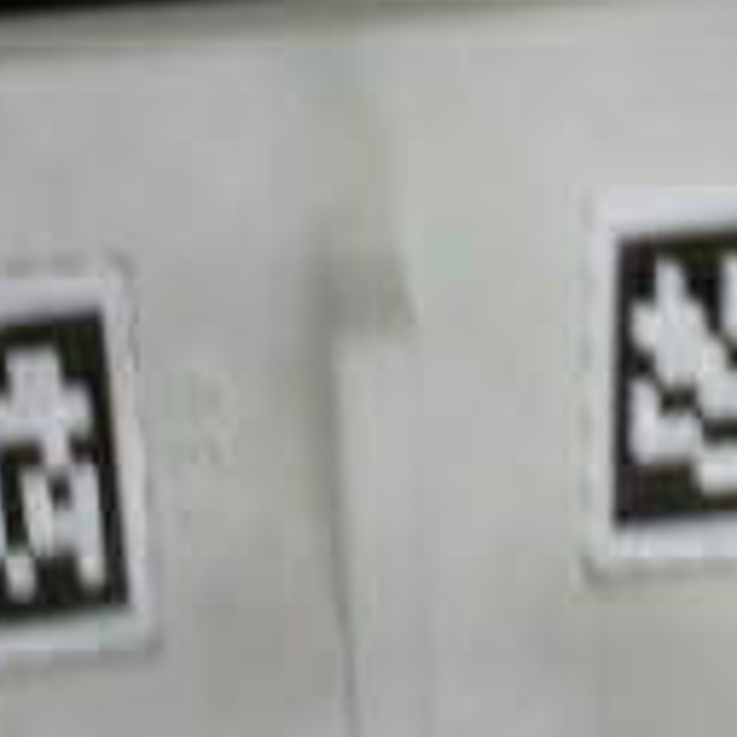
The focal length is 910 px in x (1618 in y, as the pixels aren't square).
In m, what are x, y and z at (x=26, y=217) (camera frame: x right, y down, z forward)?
(-0.035, -0.009, 0.093)

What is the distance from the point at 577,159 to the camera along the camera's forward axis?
0.095 metres

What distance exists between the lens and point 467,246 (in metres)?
0.097

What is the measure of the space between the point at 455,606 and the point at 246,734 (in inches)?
1.00

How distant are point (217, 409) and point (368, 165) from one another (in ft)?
0.072

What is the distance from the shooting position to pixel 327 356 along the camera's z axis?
9.8cm

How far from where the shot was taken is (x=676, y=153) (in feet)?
0.314

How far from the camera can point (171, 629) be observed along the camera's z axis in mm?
104

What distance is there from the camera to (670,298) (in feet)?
0.325

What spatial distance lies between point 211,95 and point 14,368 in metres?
0.027

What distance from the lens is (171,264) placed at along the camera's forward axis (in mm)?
95

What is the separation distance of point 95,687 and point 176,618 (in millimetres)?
10

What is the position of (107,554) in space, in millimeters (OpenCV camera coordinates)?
(-29, 11, 102)

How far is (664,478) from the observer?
10.3cm

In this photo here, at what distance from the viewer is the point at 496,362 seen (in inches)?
3.92

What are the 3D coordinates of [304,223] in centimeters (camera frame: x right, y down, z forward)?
(-0.7, -0.9, 9.5)

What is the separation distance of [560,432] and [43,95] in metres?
0.058

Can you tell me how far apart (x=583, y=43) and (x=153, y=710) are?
6.3 centimetres
